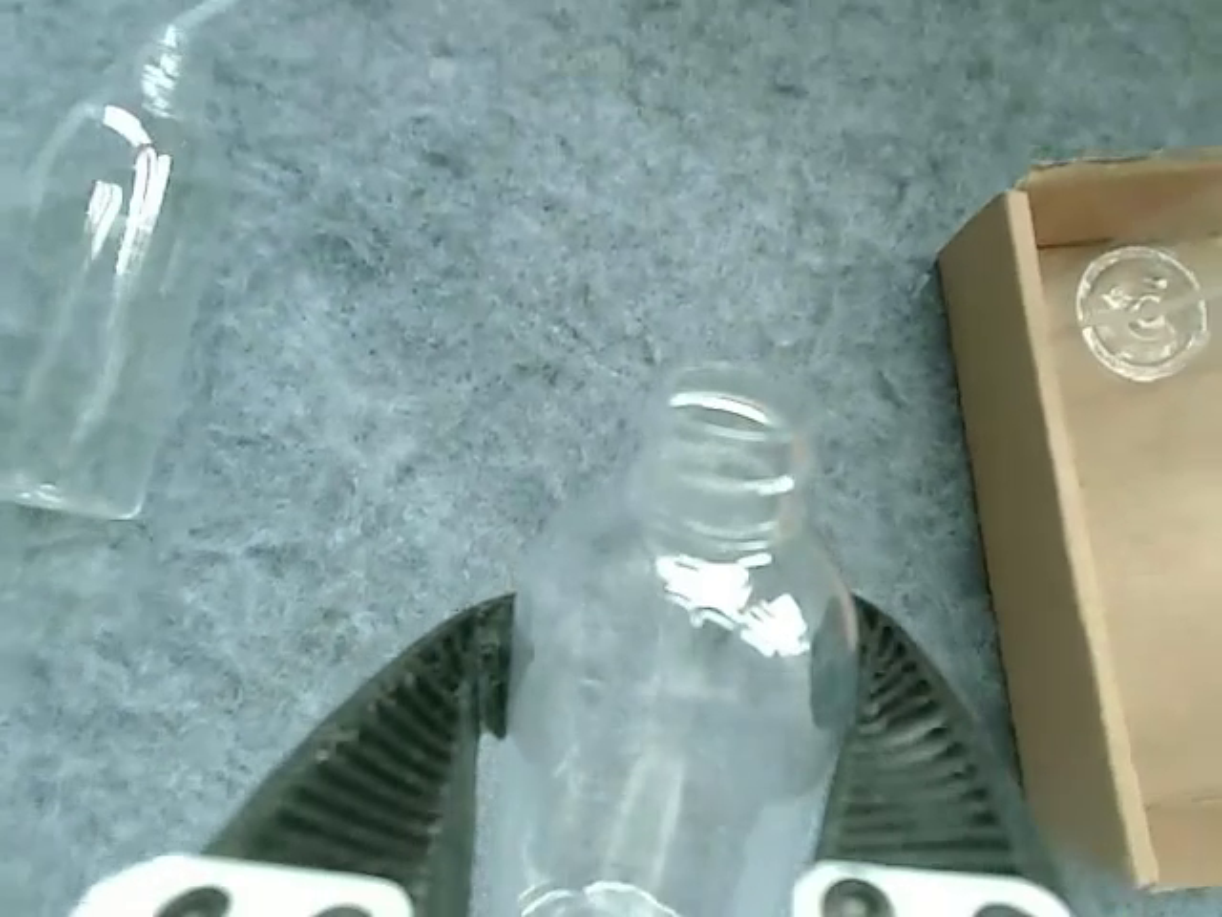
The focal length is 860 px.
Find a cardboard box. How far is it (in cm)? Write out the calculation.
Position in the image: (1079, 575)
Endpoints: (1079, 161), (1079, 862)
Size in pixels = 862 - 161 = 701 px
True size: about 15.8 cm
Depth = focal length * true size / size in pixels = 860 * 15.8 / 701 = 19.4 cm
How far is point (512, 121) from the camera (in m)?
0.229
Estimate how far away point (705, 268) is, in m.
0.229
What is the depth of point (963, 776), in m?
0.091
